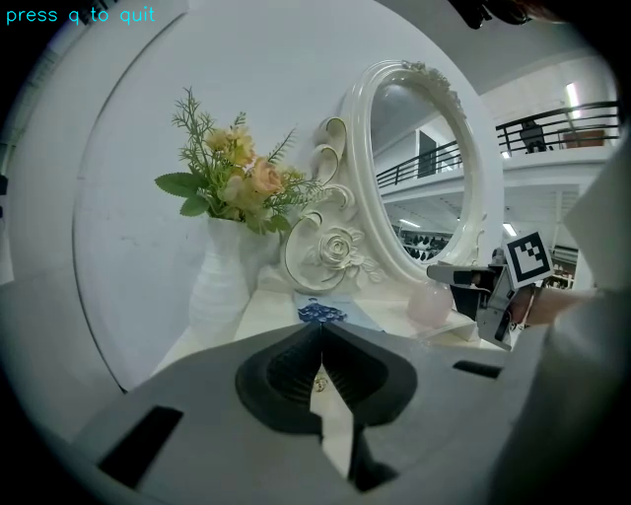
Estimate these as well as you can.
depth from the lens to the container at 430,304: 22 centimeters
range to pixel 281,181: 16 centimeters
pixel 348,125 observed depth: 21 centimeters
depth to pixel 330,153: 22 centimeters
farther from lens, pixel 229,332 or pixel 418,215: pixel 418,215
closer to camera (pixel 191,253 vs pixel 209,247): pixel 209,247
